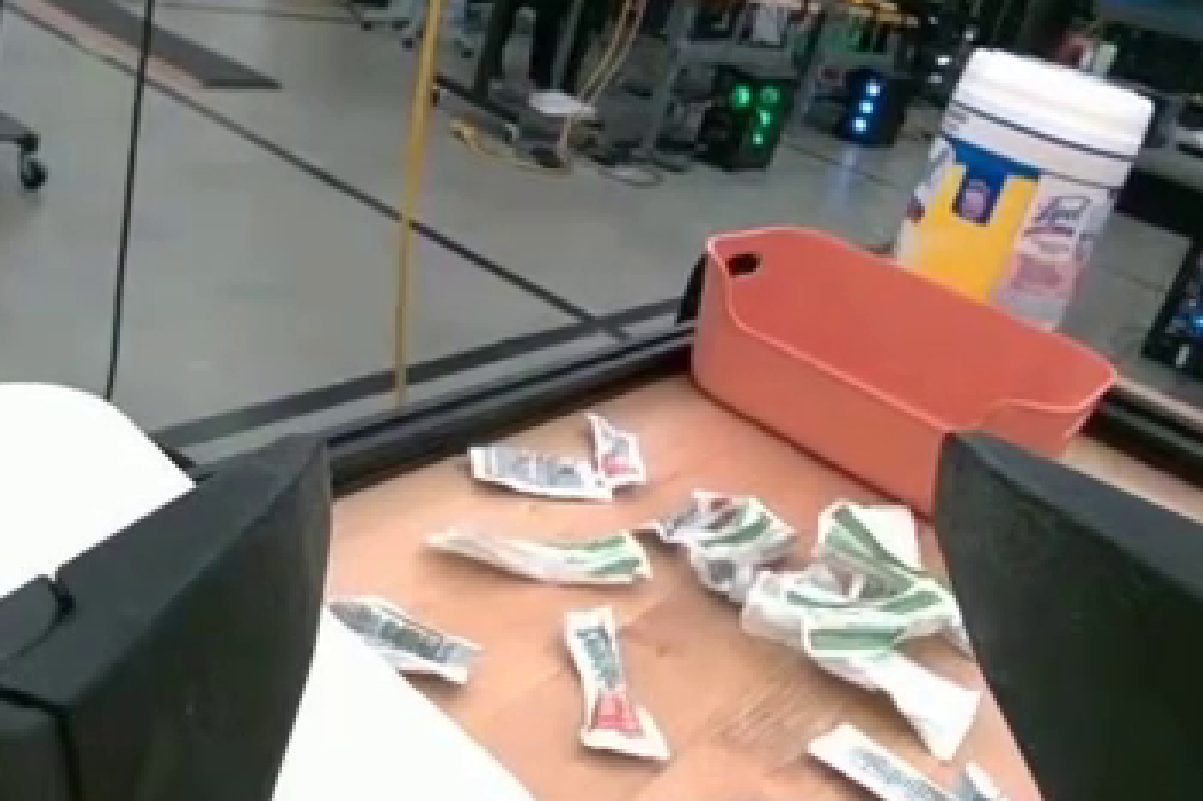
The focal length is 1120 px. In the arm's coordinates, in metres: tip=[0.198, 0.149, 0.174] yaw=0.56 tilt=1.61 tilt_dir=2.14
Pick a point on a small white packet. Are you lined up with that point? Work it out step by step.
Small white packet: pixel (840, 747)
Spot straight below the gripper: below the image
Error right in the image: about 0.133 m
Error up in the image: about 0.190 m
Image right, in the arm's axes = (cos(yaw), sin(yaw)) = (cos(0.56), sin(0.56)) = (0.847, 0.531)
Image up, in the arm's axes = (-sin(yaw), cos(yaw)) = (-0.531, 0.847)
Move = error right * image right + error up * image up = 0.133 * (0.847, 0.531) + 0.190 * (-0.531, 0.847) = (0.012, 0.232) m
New position = tip + move = (0.198, 0.149) + (0.012, 0.232) = (0.210, 0.381) m
Distance to move = sqrt(0.012^2 + 0.232^2) = 0.232 m
Lined up (within 0.02 m)? 0.232 >= 0.02, so no
